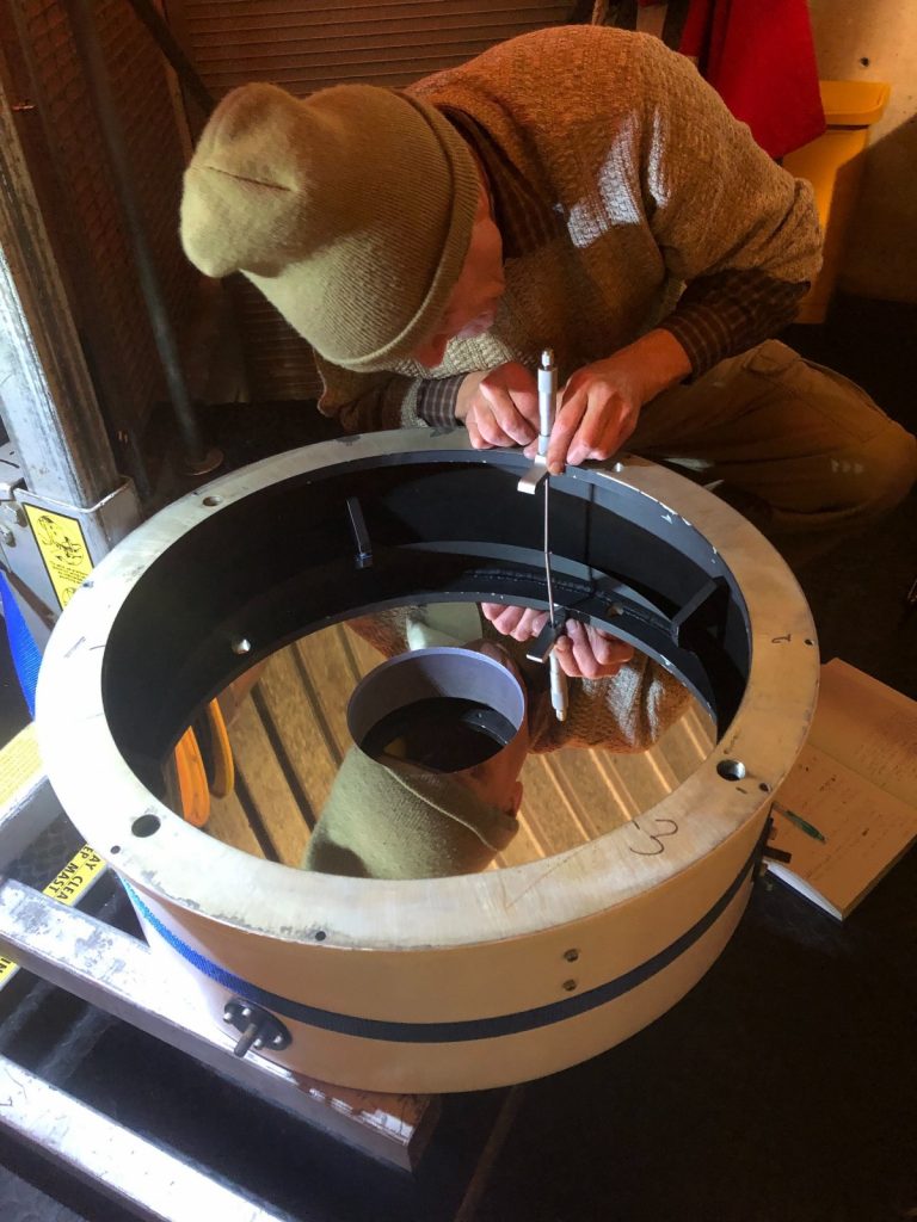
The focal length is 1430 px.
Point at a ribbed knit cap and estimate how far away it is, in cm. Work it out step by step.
Position in the image: (336, 213)
Edges: (205, 130), (453, 287)
Size in the image = √((453 − 205)² + (287 − 130)²) = 294 px
Physical size ≈ 26.6 cm
Depth = focal length × physical size / size in the image = 1430 × 26.6 / 294 = 129.4 cm
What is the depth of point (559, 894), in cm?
121.5
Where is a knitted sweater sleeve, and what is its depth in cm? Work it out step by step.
Position in the image: (717, 184)
Edges: (641, 42), (791, 284)
Size in the image = √((791 − 641)² + (284 − 42)²) = 285 px
Physical size ≈ 31.5 cm
Depth = focal length × physical size / size in the image = 1430 × 31.5 / 285 = 158.1 cm
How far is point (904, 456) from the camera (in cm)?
189.1
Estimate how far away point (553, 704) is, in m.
1.60
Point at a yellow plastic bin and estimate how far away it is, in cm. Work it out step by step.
Position in the image: (836, 173)
Edges: (812, 320), (854, 81)
Size in the image = √((854 − 812)² + (320 − 81)²) = 243 px
Physical size ≈ 44.3 cm
Depth = focal length × physical size / size in the image = 1430 × 44.3 / 243 = 260.7 cm
